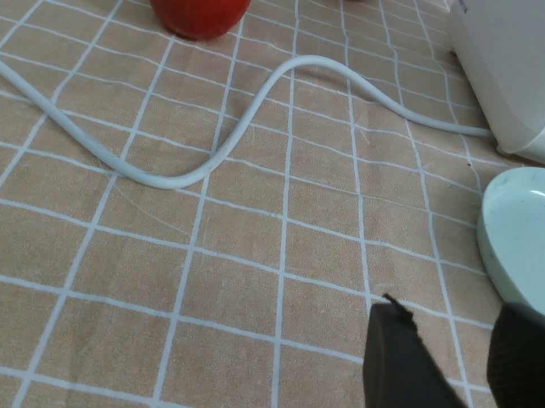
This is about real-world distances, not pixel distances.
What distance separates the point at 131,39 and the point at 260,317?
0.226 m

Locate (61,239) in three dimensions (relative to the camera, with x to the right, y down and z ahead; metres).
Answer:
(-0.095, 0.016, 0.227)

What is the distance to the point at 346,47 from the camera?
472mm

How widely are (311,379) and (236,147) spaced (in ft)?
0.498

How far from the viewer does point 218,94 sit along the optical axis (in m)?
0.353

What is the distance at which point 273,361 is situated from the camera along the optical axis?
227 mm

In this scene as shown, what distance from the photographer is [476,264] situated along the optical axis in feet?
1.069

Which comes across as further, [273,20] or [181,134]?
[273,20]

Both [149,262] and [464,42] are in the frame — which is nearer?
[149,262]

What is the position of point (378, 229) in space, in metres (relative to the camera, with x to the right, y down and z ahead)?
(0.065, 0.016, 0.318)

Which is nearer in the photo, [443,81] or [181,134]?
[181,134]

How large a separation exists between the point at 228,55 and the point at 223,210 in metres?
0.164

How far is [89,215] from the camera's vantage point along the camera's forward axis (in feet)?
0.796

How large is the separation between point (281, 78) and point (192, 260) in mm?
200

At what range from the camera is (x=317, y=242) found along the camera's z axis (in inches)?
11.39

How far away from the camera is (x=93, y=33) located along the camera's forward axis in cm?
34.7

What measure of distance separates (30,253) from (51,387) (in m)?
0.061

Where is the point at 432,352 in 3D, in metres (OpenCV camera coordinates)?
(0.080, 0.074, 0.259)

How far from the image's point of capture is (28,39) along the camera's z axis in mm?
315

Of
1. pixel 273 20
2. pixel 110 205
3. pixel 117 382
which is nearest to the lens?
pixel 117 382

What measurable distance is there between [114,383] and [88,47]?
0.751ft

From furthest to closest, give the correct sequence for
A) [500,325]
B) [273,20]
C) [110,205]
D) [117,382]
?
[273,20], [110,205], [117,382], [500,325]

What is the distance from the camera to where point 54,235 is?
22.7 cm
